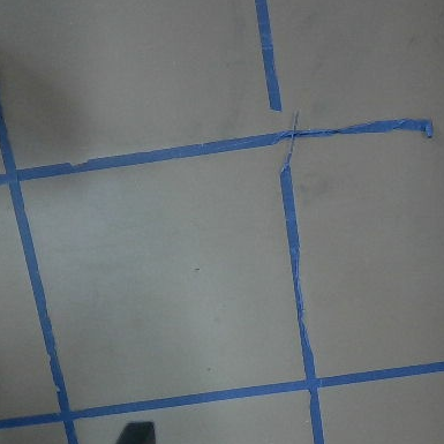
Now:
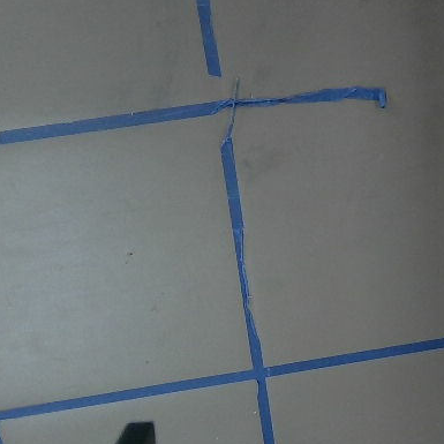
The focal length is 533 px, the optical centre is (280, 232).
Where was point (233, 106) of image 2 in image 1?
[292, 137]
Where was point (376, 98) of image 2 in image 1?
[423, 129]
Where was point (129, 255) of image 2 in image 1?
[196, 270]
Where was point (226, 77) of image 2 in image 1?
[286, 111]
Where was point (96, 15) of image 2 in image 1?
[174, 59]
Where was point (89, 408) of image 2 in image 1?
[155, 411]
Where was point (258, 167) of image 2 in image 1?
[314, 192]
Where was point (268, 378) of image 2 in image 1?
[319, 389]
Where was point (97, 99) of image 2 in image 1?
[172, 132]
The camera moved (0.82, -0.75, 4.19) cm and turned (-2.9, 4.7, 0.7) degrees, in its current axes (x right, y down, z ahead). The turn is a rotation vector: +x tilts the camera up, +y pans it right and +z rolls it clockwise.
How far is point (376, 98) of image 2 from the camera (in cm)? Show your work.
In image 1: (423, 129)
Lens distortion: small
Corrected for the turn = (423, 129) rotated by (2.9, -4.7, -0.7) degrees = (377, 101)
Parallax in y = 101 − 98 = 3 px, too small to triangulate
Depth by eye ≈ 44.0 cm
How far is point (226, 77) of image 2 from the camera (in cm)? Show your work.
In image 1: (286, 111)
Lens distortion: small
Corrected for the turn = (286, 111) rotated by (2.9, -4.7, -0.7) degrees = (240, 82)
Parallax in x = 240 − 226 = 14 px
Pixels from centre = 240 − 280 = -40 px
Depth = (focal length × move right − pixels from centre × move ahead) ÷ parallax = (533 × 0.82 − (-40) × 4.19) ÷ 14 = (437.06 − (-167.6)) ÷ 14 = 604.66 ÷ 14 = 43.2 cm
